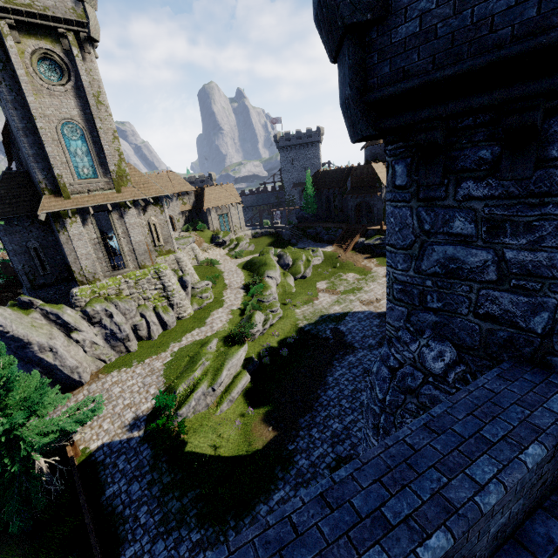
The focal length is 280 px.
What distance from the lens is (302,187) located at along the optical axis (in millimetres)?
70188

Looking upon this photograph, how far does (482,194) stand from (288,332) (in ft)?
72.7

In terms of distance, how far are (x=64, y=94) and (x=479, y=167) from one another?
2522 centimetres

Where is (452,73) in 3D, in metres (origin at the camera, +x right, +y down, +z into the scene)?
(2.03, -2.40, 3.26)

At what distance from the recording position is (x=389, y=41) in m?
3.67

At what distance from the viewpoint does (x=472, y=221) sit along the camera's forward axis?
13.3 ft

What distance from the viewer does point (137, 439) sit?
1487 centimetres

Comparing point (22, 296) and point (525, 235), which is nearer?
point (525, 235)

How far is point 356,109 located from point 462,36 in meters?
1.39

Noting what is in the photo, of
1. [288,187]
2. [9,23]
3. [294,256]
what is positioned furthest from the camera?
[288,187]

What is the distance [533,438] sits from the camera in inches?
120

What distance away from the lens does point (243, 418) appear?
16.9 metres

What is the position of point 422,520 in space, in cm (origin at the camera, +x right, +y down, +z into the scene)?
(128, 216, 250)

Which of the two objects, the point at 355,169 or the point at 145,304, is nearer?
the point at 145,304

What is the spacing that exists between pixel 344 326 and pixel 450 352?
2035 centimetres

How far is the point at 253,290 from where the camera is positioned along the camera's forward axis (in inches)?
1137

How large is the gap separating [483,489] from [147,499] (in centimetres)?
1518

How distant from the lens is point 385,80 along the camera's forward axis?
3852mm

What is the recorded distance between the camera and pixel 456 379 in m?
4.80

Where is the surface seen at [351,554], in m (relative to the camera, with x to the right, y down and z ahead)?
(0.61, 2.31, 2.34)

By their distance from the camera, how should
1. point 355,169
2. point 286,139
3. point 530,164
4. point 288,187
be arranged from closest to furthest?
point 530,164 < point 355,169 < point 286,139 < point 288,187

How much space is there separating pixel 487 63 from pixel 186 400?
57.1 feet
